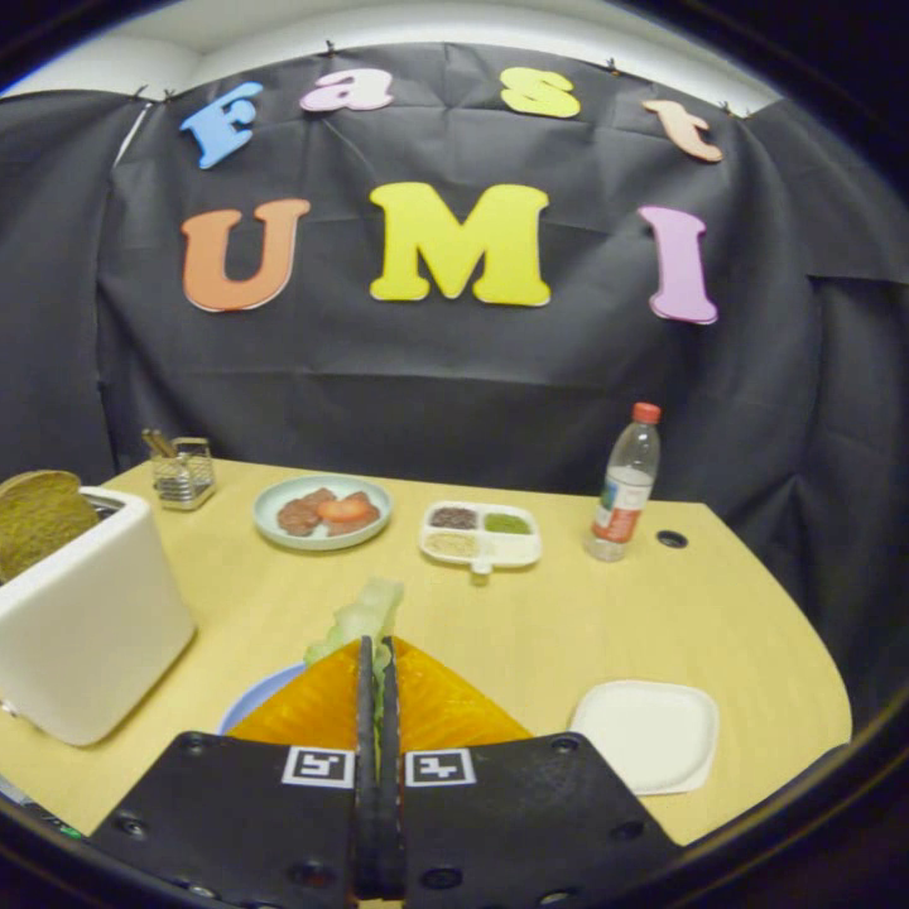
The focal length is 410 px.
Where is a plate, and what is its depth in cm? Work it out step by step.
Pixel: (297, 487)
Endpoints: (253, 512), (390, 512)
Apparent size = 390 − 253 = 137 px
Actual size ≈ 20.7 cm
Depth = focal length × actual size ÷ apparent size = 410 × 20.7 ÷ 137 = 61.9 cm
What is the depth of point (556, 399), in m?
0.770
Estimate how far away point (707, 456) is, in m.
0.738
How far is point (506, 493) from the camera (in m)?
0.697
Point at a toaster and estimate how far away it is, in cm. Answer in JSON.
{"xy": [111, 601], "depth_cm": 22.8}
